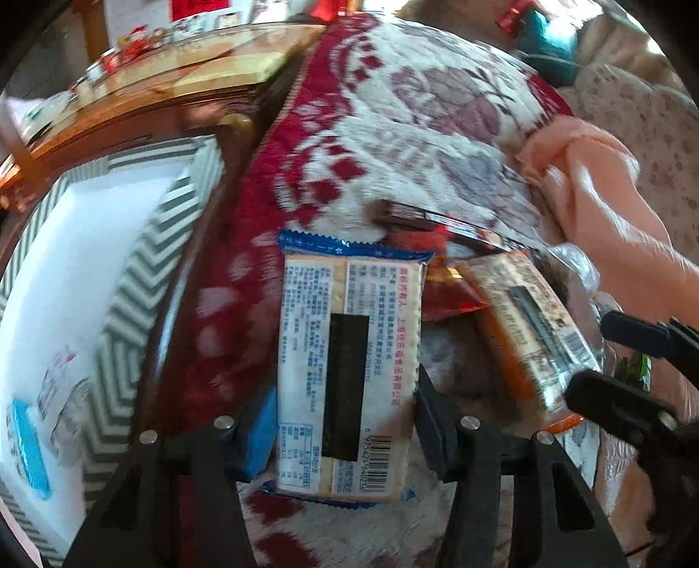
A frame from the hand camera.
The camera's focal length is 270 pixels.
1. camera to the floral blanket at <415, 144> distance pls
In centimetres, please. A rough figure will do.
I'd say 23 cm.
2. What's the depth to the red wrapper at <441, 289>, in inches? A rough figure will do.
That's 5 in.
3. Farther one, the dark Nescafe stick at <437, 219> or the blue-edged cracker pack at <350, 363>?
The more distant is the dark Nescafe stick.
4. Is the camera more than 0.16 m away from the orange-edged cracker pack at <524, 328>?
no
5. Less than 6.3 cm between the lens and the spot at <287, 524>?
no
